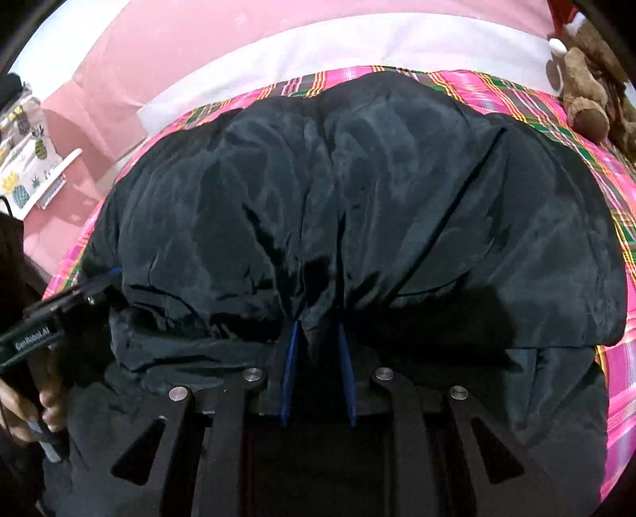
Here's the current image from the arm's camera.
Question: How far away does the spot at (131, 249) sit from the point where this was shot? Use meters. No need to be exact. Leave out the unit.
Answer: 0.13

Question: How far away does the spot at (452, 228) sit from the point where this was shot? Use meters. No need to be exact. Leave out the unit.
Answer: 0.10

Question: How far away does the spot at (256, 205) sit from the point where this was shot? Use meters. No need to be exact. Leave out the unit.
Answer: 0.11

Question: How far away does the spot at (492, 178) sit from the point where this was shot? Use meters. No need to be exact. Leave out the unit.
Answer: 0.09

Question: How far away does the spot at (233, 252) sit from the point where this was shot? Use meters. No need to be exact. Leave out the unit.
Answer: 0.12

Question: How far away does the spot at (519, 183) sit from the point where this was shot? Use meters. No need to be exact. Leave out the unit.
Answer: 0.09

